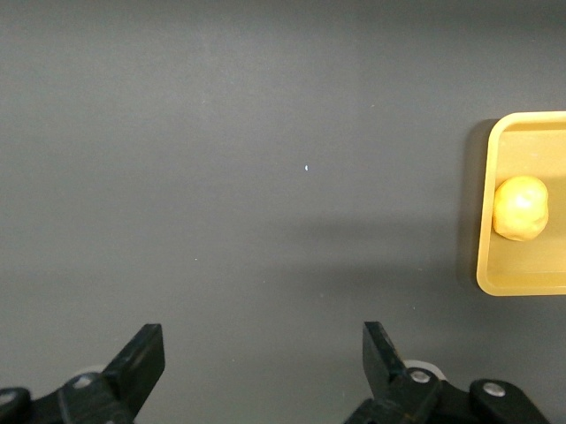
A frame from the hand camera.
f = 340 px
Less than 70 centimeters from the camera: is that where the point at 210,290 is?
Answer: Yep
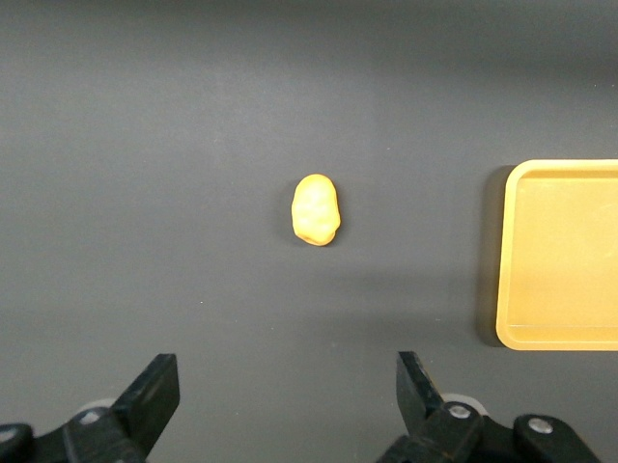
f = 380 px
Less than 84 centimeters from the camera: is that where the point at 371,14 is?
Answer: Yep
